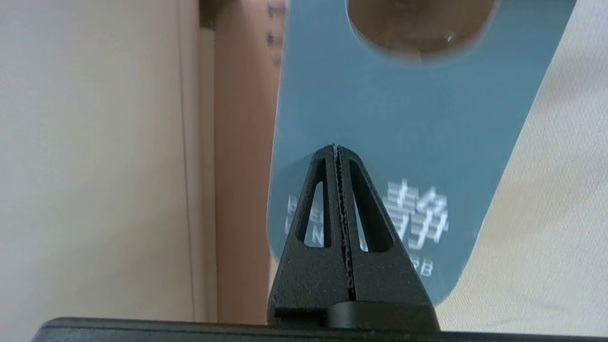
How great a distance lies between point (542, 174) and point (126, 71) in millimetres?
436

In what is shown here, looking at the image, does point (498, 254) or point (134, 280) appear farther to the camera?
point (134, 280)

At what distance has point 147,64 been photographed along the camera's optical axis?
1.320ft

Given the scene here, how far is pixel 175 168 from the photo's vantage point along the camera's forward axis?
19.50 inches

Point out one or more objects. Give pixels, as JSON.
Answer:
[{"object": "sign", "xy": [380, 118]}]

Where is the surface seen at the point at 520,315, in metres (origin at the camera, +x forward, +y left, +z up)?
(0.183, -0.129, -0.085)

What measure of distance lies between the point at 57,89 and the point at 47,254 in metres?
0.21

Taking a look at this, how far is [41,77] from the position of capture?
321 millimetres

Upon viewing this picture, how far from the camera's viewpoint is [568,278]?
0.548 ft

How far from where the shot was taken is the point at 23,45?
302mm

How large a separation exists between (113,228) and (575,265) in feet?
1.70

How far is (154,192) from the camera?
0.48 meters

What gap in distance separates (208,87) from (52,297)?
374 mm

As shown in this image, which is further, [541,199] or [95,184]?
[95,184]

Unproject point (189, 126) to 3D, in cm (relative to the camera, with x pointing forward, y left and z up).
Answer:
(48.4, 18.4, 7.4)

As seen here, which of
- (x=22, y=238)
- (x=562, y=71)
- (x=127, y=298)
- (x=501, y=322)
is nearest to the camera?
(x=562, y=71)

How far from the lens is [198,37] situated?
1.458 feet

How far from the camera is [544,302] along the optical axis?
0.576 feet
